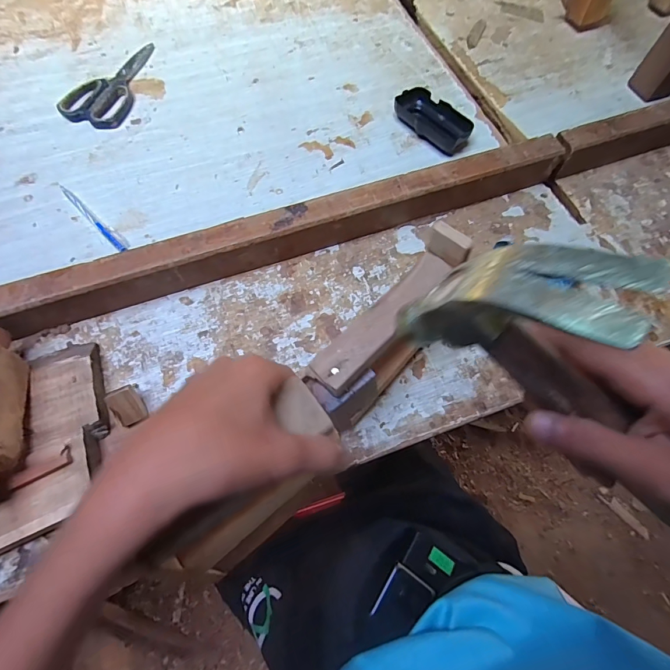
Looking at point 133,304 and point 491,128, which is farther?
point 491,128

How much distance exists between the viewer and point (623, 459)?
0.157 metres

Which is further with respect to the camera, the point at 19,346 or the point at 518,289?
the point at 19,346

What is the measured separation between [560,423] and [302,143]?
477 millimetres

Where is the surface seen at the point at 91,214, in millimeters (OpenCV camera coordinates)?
(-292, -145, 453)

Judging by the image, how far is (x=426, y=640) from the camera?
290 millimetres

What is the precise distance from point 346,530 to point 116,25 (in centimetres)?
84.5

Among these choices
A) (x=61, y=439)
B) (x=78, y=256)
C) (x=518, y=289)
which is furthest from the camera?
(x=78, y=256)

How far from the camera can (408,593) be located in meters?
0.332

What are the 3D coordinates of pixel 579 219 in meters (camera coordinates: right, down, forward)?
(0.295, -0.139, 0.456)

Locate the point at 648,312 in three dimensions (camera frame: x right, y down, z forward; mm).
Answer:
(335, -24, 404)

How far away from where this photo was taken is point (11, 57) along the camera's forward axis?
57.3 cm

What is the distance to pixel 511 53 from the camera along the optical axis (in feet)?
1.978

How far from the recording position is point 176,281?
392mm

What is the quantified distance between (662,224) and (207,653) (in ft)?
3.933

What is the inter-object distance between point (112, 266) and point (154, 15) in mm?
536

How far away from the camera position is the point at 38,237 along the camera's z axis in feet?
1.453

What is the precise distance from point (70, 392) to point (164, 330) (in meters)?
0.099

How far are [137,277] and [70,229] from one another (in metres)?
0.153

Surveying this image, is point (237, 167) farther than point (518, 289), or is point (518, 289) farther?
point (237, 167)

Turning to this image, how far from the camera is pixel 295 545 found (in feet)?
1.655

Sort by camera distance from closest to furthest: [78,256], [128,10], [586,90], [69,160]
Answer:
1. [78,256]
2. [69,160]
3. [586,90]
4. [128,10]

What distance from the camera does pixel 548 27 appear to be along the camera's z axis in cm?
62.7
